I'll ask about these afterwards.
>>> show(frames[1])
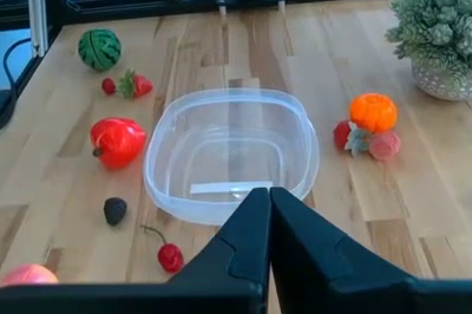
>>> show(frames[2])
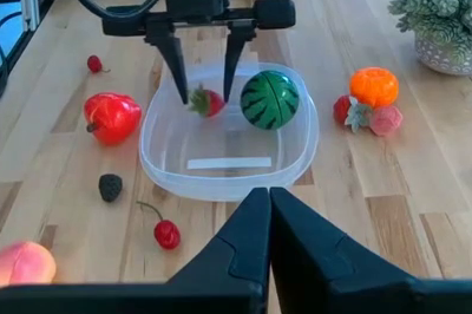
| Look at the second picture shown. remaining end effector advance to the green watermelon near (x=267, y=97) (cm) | 28 |
